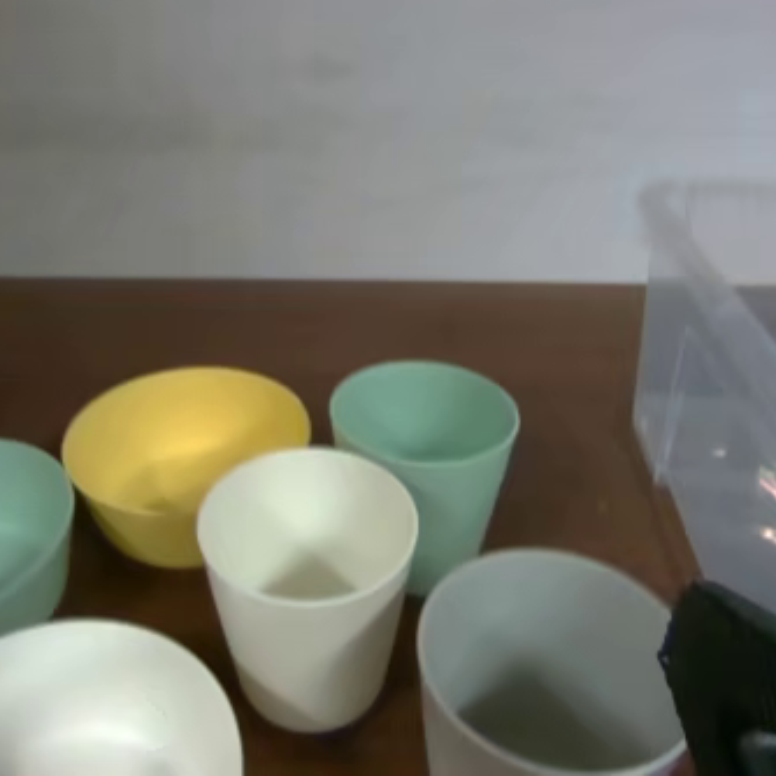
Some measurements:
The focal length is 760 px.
> Going 170 mm along the direction the fingers point: short of the teal cup seen at column 424, row 417 still?
Yes
> Is the yellow bowl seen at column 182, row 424 to the gripper's left or to its right?
Left, as far as I can tell.
> What's the spacing between the jaw tips and the white cup seen at column 305, row 528?
215 mm from the fingertips.
> What is the lateral distance, with direction, from the gripper tips to the teal cup seen at column 424, row 417?
Roughly 51 mm right for the teal cup seen at column 424, row 417.
> How far ahead of the fingertips, in the direction they point, is the yellow bowl?
Around 294 mm to go.
